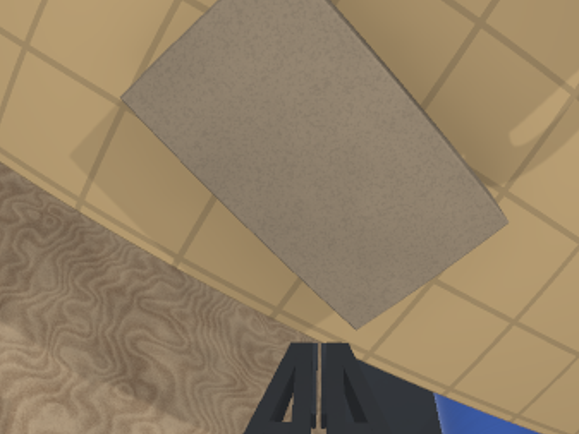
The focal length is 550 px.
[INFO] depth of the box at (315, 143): 168 millimeters
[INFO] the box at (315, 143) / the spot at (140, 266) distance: 505 millimeters
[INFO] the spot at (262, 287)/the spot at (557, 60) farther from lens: the spot at (262, 287)
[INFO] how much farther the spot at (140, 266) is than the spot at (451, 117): 444 millimeters
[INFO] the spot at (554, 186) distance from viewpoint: 197 millimeters
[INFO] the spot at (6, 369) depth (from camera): 418 millimeters
